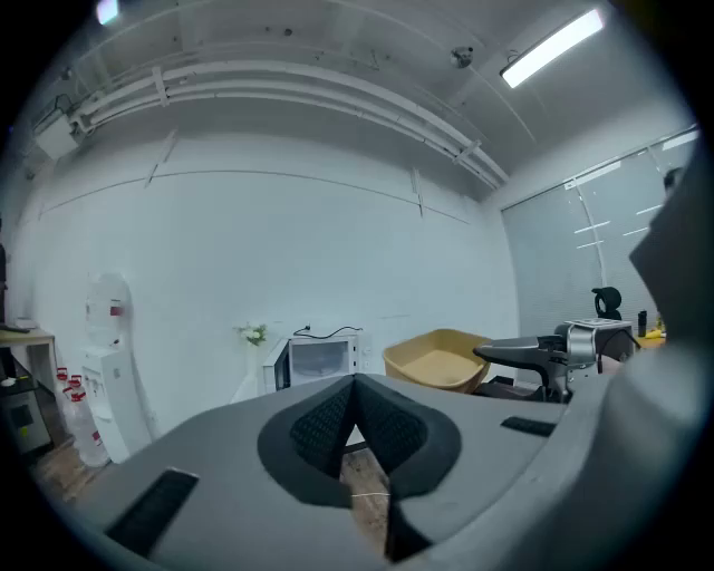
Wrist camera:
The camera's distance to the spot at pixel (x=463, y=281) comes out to 6.1 ft.
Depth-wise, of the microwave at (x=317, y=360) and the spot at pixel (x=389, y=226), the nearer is the microwave at (x=317, y=360).
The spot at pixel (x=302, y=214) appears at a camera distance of 4.1 ft.
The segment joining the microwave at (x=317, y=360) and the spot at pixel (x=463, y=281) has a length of 6.1 ft.
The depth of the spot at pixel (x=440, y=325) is 5.2 ft.
